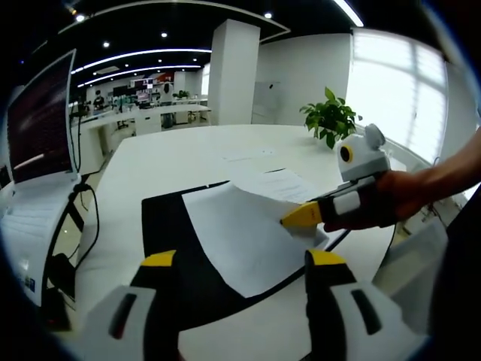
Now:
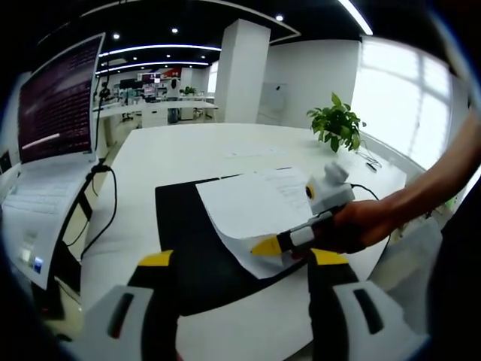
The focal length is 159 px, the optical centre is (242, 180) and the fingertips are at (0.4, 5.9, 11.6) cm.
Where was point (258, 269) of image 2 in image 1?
[253, 283]
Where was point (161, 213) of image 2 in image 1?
[147, 226]
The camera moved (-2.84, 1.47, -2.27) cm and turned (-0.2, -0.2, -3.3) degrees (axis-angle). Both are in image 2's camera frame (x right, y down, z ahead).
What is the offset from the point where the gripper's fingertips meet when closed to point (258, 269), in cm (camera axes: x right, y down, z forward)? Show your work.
Match in image 1: (253, 283)
Lens distortion: too large to triangulate
Depth by eye: about 22.8 cm
Right of the camera: about 2.7 cm
Down from the camera: about 14.5 cm
From the fingertips = (right, down, depth) - fingertips = (2.7, 14.5, 22.8) - (0.4, 5.9, 11.6) = (2.3, 8.6, 11.2) cm
Would closing now pinch that exact spot? no
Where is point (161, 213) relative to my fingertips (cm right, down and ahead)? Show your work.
Match in image 1: (147, 226)
Lens distortion: too large to triangulate
Depth by eye: about 30.6 cm
Right of the camera: about -17.4 cm
Down from the camera: about 7.1 cm
From the fingertips = (right, down, depth) - fingertips = (-17.4, 7.1, 30.6) - (0.4, 5.9, 11.6) = (-17.8, 1.2, 19.0) cm
Would closing now pinch that exact spot? no
